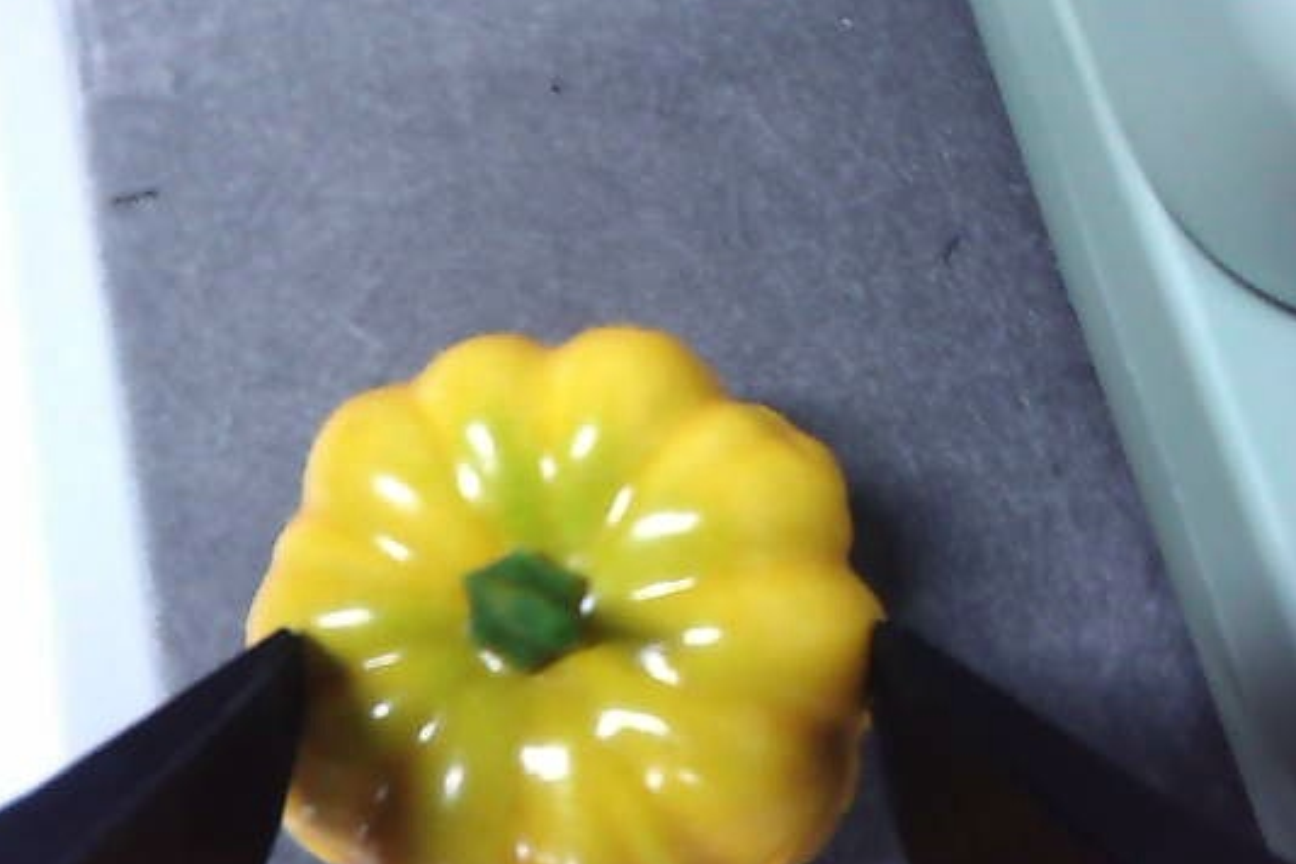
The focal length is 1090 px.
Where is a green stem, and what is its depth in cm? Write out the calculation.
Position in the image: (527, 605)
Edges: (521, 551), (536, 671)
Size in the image = sqrt((536 - 521)^2 + (671 - 551)^2) = 121 px
True size ≈ 1.2 cm
Distance from the camera = focal length * true size / size in the image = 1090 * 1.2 / 121 = 10.8 cm
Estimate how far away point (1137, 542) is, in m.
0.163
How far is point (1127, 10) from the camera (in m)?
0.111
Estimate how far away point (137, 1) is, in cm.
20.1
